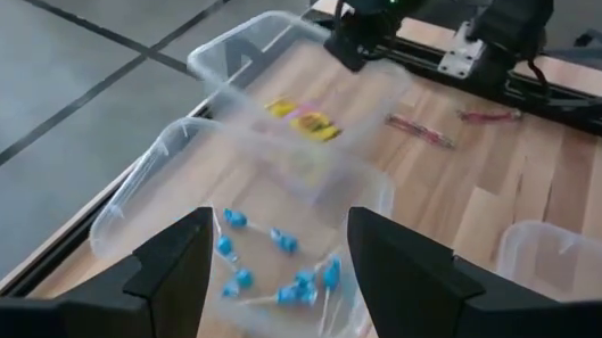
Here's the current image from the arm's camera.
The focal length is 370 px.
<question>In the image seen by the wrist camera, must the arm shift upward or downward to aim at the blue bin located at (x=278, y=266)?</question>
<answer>Down</answer>
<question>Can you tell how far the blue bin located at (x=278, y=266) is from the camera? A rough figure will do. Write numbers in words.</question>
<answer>Forty-seven centimetres</answer>
